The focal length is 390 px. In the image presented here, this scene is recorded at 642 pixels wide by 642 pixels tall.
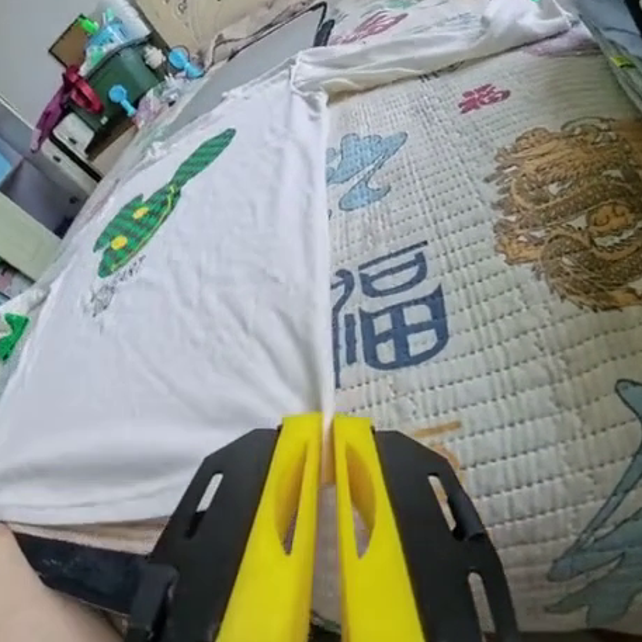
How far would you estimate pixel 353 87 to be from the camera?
478 millimetres

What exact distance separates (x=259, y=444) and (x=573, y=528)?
0.498 ft

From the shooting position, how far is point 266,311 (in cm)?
27.6

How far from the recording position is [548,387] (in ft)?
0.56

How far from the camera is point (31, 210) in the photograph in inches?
102.61

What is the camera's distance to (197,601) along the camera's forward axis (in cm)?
5.6

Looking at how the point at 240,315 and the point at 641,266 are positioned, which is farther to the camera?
the point at 240,315

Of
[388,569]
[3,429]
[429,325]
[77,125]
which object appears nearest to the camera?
[388,569]

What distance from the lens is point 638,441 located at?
0.14 metres

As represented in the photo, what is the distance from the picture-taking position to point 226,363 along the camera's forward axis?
10.39 inches

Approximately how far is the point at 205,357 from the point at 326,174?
215 millimetres

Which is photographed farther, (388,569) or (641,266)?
(641,266)

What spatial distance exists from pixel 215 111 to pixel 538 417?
2.552 ft

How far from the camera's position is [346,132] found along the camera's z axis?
0.42 metres

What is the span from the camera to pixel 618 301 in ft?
0.57

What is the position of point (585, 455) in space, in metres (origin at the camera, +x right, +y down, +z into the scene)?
(0.121, 0.054, 0.148)

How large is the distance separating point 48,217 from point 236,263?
3.28 meters

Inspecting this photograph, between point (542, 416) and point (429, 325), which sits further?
point (429, 325)

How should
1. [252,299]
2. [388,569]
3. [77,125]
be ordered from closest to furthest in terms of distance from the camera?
[388,569]
[252,299]
[77,125]

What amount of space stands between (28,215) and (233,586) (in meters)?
3.24

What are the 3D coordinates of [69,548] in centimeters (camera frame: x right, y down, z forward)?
(-23.3, 19.0, 27.2)

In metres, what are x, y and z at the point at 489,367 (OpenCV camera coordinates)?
(0.087, 0.021, 0.193)

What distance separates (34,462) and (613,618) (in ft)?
1.68
